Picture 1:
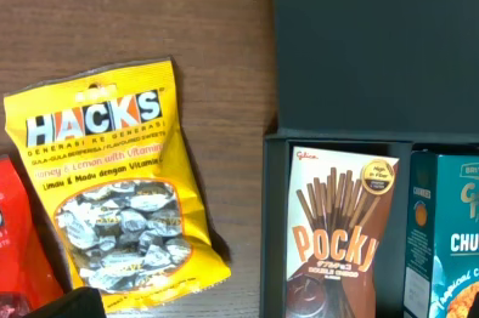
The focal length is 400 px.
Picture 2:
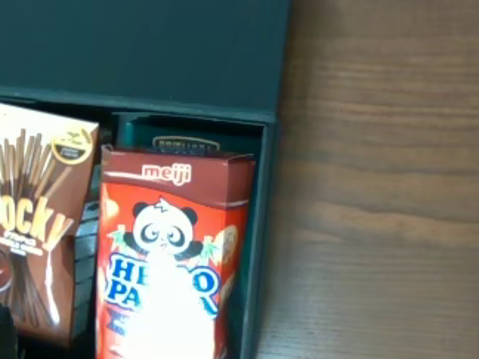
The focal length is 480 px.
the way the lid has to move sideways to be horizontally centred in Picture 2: right.
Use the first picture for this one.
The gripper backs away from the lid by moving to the left.
